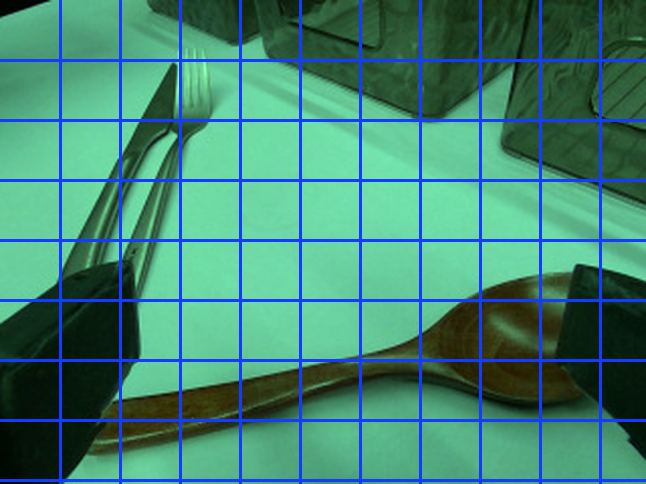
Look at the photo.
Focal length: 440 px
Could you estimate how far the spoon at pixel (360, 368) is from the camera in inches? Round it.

6

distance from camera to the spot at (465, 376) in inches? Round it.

5

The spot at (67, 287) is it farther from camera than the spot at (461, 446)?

No.

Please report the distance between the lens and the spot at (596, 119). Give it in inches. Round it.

7

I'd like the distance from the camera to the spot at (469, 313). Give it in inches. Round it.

6

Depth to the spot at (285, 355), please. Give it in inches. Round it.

6

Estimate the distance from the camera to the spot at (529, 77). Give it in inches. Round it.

7

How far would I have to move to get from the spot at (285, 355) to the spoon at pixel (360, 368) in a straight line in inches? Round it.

1

